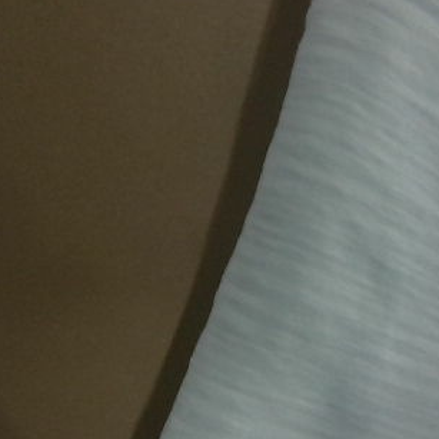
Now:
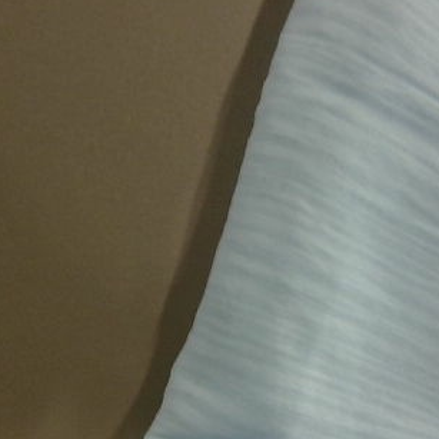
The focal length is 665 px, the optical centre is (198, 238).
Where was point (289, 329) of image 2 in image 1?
[340, 235]
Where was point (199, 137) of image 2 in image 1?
[248, 37]
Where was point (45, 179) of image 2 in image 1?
[91, 75]
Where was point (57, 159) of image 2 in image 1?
[104, 55]
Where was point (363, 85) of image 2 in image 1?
out of view
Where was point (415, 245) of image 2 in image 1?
out of view
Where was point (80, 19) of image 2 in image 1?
out of view
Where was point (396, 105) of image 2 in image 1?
out of view
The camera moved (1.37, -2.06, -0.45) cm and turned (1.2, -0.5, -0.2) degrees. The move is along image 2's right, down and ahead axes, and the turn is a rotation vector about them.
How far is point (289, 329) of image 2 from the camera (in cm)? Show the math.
Same point in image 1: (340, 235)
Lens distortion: small
Corrected for the turn = (340, 235) rotated by (-1.2, 0.5, 0.2) degrees = (346, 249)
Disparity in y = 249 - 329 = -80 px
Pixels from centre = 249 - 238 = 11 px
Depth = (focal length * move down - pixels from centre * move ahead) / disparity = (665 * (-2.06) - 11 * (-0.45)) / (-80) = (-1369.9 - (-4.95)) / (-80) = -1364.95 / (-80) = 17.1 cm
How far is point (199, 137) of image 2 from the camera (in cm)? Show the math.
Same point in image 1: (248, 37)
Lens distortion: small
Corrected for the turn = (248, 37) rotated by (-1.2, 0.5, 0.2) degrees = (254, 52)
Disparity in y = 52 - 137 = -85 px
Pixels from centre = 52 - 238 = -186 px
Depth = (focal length * move down - pixels from centre * move ahead) / disparity = (665 * (-2.06) - (-186) * (-0.45)) / (-85) = (-1369.9 - 83.7) / (-85) = -1453.6 / (-85) = 17.1 cm
